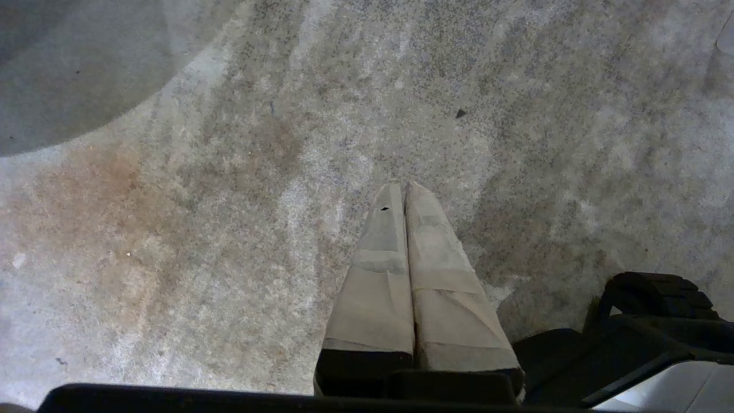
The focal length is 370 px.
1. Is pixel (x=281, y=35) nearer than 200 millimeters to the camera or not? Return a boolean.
false
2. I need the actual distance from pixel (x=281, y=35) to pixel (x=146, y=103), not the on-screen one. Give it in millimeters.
211 millimeters
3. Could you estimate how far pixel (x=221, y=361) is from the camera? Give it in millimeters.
579 millimeters
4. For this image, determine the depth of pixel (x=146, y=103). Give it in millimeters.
514 millimeters
